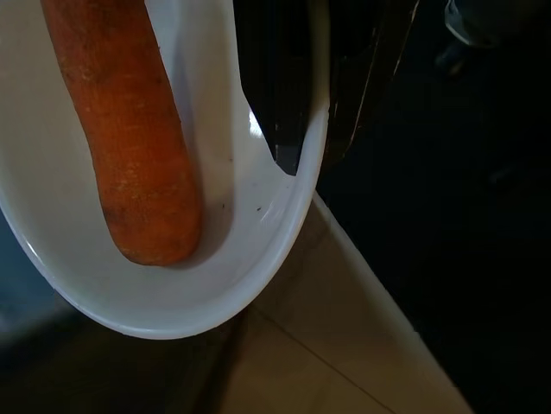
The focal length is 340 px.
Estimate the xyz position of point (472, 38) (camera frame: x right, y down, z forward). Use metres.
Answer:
(0.315, -0.269, 0.542)

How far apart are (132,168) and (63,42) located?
0.044m

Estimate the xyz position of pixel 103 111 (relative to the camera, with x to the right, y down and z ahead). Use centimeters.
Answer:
(-5.6, -3.1, 11.1)

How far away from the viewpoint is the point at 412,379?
772 millimetres

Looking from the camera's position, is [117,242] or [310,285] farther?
[310,285]

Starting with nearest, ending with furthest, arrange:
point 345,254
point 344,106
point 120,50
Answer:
point 344,106 → point 120,50 → point 345,254

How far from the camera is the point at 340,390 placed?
0.835 meters

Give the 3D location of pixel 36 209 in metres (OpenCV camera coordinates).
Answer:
(-0.100, 0.001, 0.141)

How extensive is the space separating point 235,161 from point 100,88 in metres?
0.051

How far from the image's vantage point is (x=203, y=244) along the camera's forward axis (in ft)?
0.425

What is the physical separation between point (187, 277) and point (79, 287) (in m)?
0.038

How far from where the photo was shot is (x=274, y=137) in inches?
2.96

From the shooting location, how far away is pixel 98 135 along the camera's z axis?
0.379 feet

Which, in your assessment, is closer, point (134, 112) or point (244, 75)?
point (244, 75)

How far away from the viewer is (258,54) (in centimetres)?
6.4

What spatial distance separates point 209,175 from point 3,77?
9.4 centimetres

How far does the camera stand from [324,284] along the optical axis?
0.801 m

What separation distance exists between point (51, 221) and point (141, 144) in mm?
62

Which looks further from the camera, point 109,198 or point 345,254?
point 345,254

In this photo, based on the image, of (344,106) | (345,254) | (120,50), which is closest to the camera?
(344,106)

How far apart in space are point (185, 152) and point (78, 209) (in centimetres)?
6.4

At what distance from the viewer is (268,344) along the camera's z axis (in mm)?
882

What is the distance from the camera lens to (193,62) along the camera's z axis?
14.0cm
